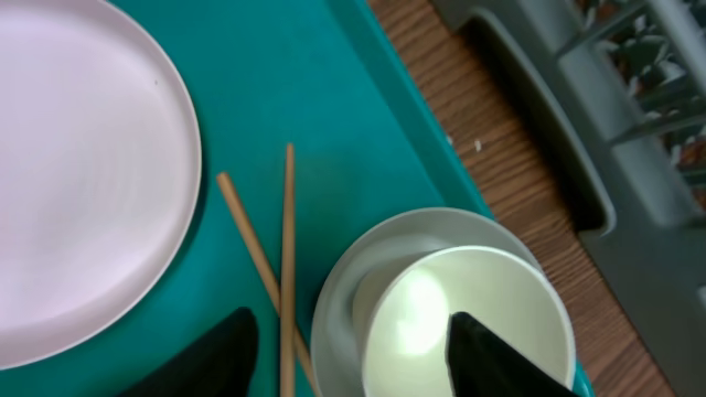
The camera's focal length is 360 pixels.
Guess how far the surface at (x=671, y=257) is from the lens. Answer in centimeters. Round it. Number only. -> 19
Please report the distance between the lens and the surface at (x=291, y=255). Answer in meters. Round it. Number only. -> 0.19
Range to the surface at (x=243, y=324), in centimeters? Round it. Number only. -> 8
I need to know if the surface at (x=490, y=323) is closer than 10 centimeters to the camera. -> No.
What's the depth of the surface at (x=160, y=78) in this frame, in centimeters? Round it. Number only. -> 19
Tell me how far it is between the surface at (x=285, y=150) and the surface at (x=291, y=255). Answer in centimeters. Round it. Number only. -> 6
